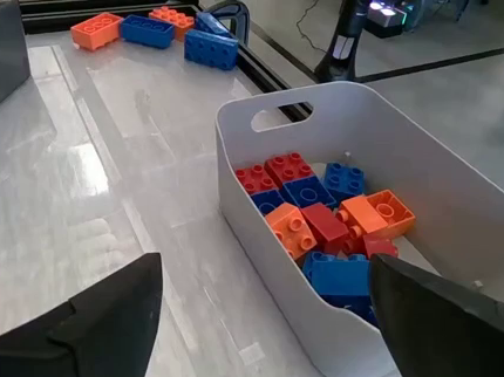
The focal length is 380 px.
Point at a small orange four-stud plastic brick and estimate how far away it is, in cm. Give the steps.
Pixel: (94, 33)
Edge pixels: (75, 41), (120, 22)
Span in the image = sqrt((120 - 75)**2 + (41 - 22)**2) = 49 px
True span ~ 6.3 cm
Depth = focal length * true span / span in the image = 380 * 6.3 / 49 = 48.9 cm
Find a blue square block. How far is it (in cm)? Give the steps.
Pixel: (211, 50)
Edge pixels: (186, 44), (236, 56)
Span in the image = sqrt((236 - 186)**2 + (56 - 44)**2) = 51 px
True span ~ 6.3 cm
Depth = focal length * true span / span in the image = 380 * 6.3 / 51 = 46.9 cm
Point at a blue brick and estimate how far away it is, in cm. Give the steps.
Pixel: (147, 31)
Edge pixels: (120, 26), (172, 37)
Span in the image = sqrt((172 - 120)**2 + (37 - 26)**2) = 53 px
True span ~ 6.9 cm
Depth = focal length * true span / span in the image = 380 * 6.9 / 53 = 49.5 cm
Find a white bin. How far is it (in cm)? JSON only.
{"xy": [485, 241], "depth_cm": 24.3}
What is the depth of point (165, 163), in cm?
34.6
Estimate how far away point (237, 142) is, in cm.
29.3
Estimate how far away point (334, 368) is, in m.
0.209
